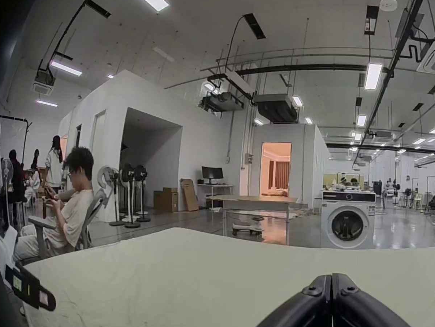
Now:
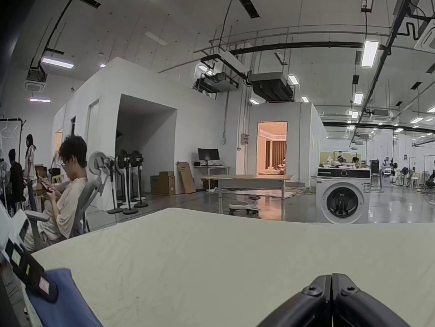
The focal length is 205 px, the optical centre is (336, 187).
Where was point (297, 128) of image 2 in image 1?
[301, 149]
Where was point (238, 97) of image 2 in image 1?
[243, 117]
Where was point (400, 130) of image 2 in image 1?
[403, 152]
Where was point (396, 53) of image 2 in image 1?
[398, 75]
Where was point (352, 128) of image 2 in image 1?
[355, 150]
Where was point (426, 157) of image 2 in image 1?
[429, 178]
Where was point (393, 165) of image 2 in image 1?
[396, 186]
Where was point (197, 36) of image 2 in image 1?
[204, 55]
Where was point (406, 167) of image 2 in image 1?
[409, 188]
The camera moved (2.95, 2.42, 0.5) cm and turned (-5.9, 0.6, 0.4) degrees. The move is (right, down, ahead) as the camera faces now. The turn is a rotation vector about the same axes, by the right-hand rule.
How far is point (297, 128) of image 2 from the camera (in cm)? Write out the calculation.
In image 1: (301, 149)
Lens distortion: small
With the camera's turn undone = (301, 149) rotated by (5.9, -0.6, -0.4) degrees = (298, 127)
Shift in x = 298 − 297 = 1 px, too small to triangulate
Estimated depth ≈ 697.9 cm
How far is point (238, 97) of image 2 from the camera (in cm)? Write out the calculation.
In image 1: (243, 117)
Lens distortion: too large to triangulate
Estimated depth ≈ 612.9 cm
